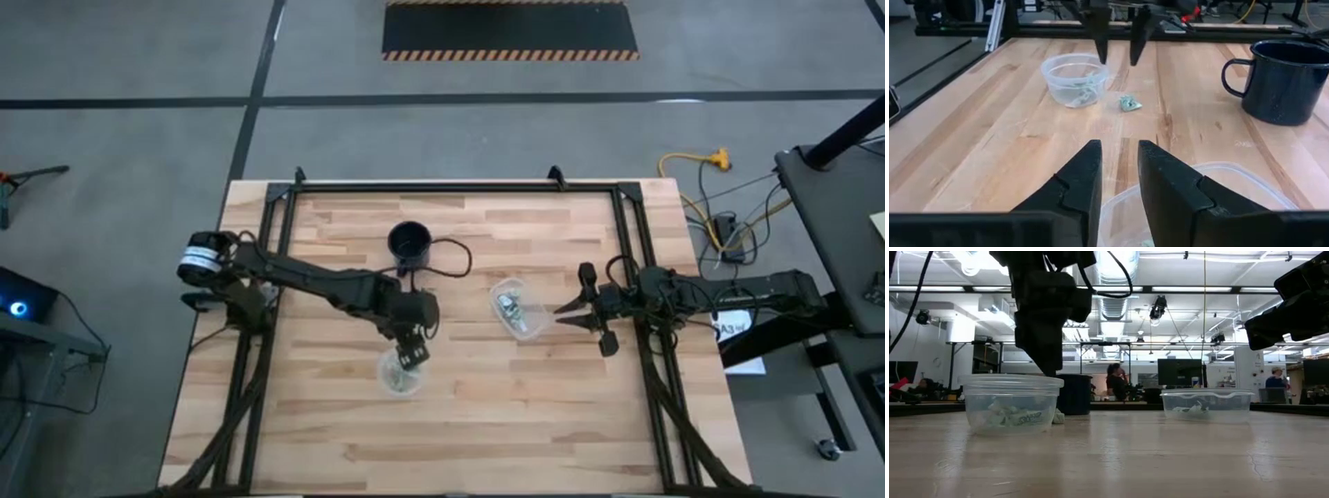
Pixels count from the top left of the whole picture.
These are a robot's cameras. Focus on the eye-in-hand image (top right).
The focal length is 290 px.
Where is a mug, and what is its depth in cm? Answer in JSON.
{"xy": [1284, 80], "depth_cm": 36.9}
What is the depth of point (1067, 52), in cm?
66.8
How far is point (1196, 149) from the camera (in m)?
0.353
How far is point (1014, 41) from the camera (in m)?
0.739
